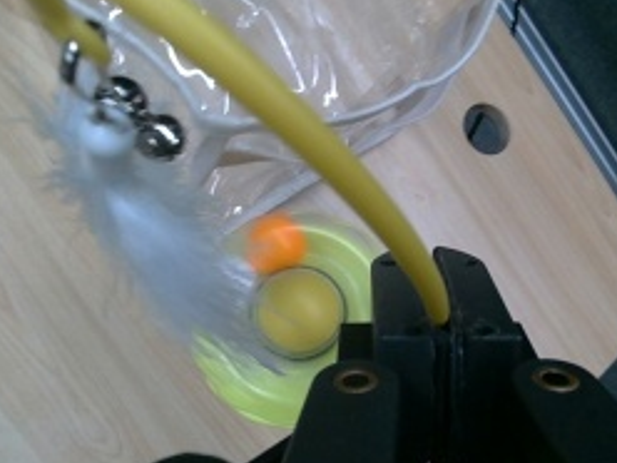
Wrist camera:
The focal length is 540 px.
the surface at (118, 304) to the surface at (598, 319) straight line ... 41.6 centimeters
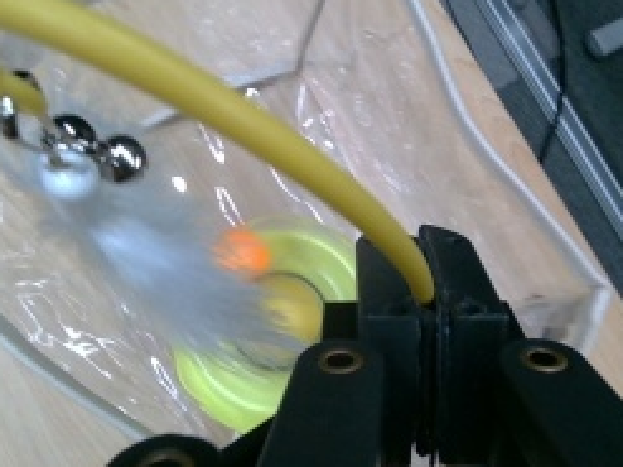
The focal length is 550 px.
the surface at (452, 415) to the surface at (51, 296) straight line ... 35.0 centimeters
